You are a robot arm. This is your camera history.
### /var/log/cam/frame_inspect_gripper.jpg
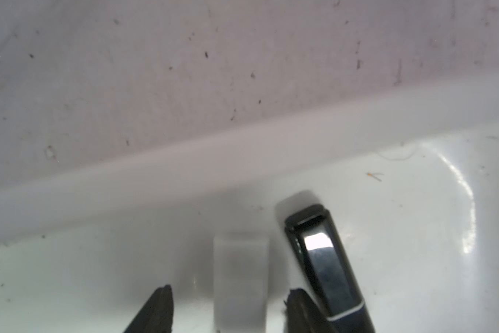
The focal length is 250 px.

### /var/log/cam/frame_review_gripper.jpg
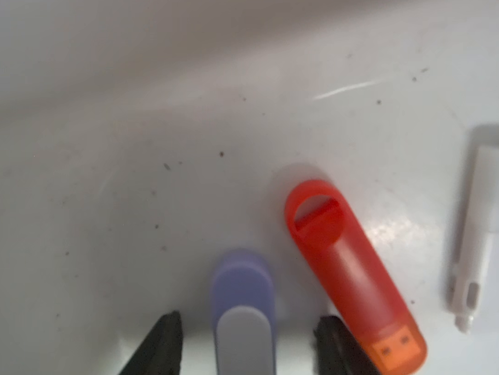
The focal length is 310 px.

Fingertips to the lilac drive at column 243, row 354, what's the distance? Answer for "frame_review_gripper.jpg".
15 millimeters
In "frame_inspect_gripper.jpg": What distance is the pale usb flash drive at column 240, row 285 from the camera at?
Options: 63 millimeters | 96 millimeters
96 millimeters
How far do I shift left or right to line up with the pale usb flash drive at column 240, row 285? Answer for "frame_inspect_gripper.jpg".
2 millimeters right
